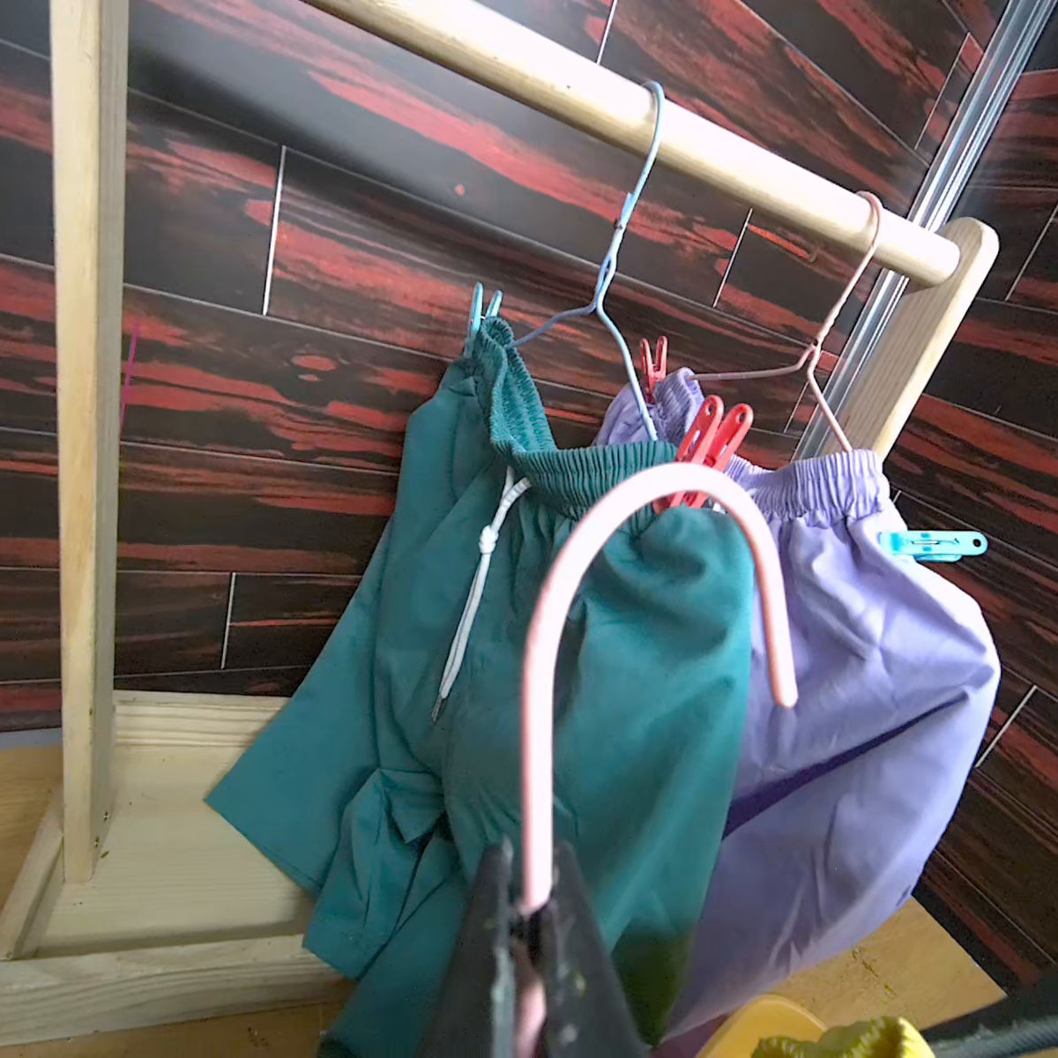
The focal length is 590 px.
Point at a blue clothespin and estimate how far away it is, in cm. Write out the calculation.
Position in the image: (932, 545)
Endpoints: (884, 546), (986, 546)
Apparent size = 986 − 884 = 102 px
Real size ≈ 5.7 cm
Distance = focal length × real size / apparent size = 590 × 5.7 / 102 = 33.0 cm
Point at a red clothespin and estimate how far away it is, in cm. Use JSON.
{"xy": [709, 446], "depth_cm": 25.7}
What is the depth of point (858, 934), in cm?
34.3
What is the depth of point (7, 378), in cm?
41.0
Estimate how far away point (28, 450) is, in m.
0.43
